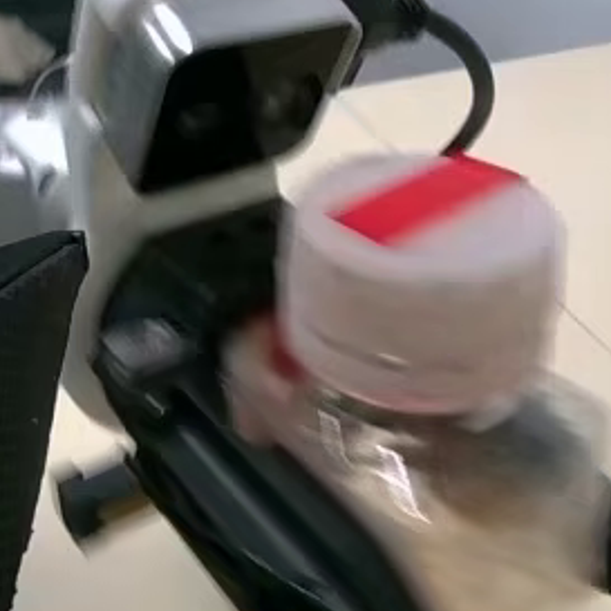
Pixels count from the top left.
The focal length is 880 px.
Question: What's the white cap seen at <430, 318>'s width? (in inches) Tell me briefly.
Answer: The width across the white cap seen at <430, 318> works out to 1.4 inches.

